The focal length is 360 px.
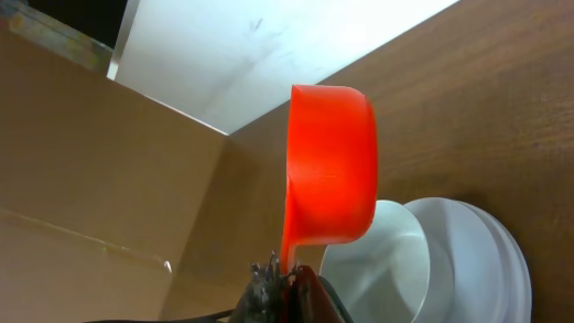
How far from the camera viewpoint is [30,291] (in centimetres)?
82.1

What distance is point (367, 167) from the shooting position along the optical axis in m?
0.097

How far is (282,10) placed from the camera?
0.580m

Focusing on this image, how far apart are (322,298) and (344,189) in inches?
1.21

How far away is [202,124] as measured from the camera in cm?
108.0

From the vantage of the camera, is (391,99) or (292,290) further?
(391,99)

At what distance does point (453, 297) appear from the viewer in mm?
265

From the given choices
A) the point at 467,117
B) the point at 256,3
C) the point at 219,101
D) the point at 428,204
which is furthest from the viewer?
the point at 219,101

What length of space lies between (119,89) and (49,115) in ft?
0.593

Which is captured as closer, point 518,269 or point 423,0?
point 518,269

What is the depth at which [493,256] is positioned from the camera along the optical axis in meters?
0.258

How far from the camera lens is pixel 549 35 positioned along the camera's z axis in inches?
13.17

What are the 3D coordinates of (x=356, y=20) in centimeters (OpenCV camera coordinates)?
(10.9, -22.1, 55.3)

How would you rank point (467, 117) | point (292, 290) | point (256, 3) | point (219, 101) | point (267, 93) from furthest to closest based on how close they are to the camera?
point (219, 101), point (267, 93), point (256, 3), point (467, 117), point (292, 290)

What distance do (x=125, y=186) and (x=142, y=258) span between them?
7.61 inches

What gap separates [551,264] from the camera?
258mm

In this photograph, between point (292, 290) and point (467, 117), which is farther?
point (467, 117)

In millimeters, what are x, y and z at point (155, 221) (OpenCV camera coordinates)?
(-354, 160, 974)

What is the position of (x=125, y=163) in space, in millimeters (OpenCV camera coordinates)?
(-432, 6, 957)

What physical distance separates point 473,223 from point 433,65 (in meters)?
0.251

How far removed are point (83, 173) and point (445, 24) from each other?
87.6 centimetres

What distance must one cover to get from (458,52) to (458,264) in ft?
0.896

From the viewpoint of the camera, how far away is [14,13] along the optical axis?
0.926m
